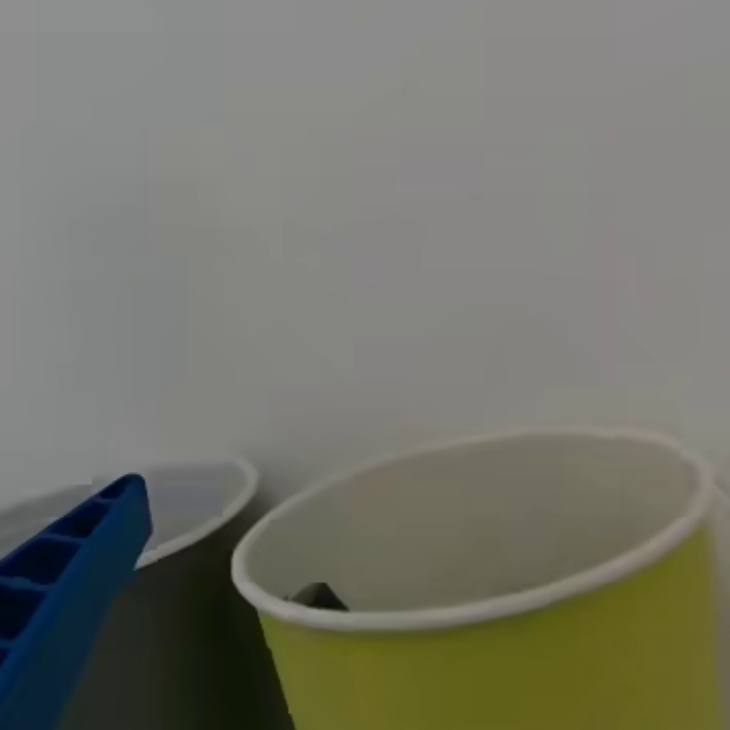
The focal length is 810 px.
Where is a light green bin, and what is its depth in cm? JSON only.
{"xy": [512, 663], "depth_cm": 25.8}
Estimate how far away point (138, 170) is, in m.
0.505
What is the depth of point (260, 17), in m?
0.457
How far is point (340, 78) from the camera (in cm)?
44.6
